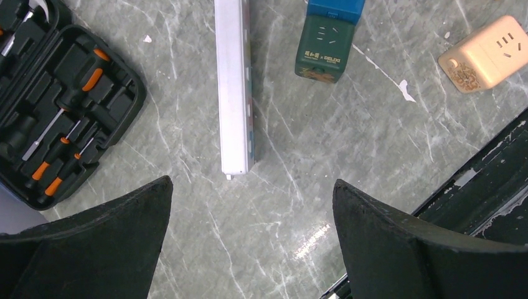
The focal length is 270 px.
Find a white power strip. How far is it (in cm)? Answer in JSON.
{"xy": [230, 96], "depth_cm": 29.6}
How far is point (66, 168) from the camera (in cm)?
38.4
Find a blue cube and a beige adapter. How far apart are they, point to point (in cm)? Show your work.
Blue cube: at (348, 15), depth ≈ 28.7 cm
Beige adapter: at (488, 56), depth ≈ 28.1 cm
Difference in the image plane ≈ 15.3 cm
Depth difference = 28.7 - 28.1 = 0.6 cm
Straight-line distance = √(difference in the image plane² + depth difference²) = √(15.3² + 0.6²) = 15.3 cm
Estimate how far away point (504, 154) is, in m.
0.340
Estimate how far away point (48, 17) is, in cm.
36.5
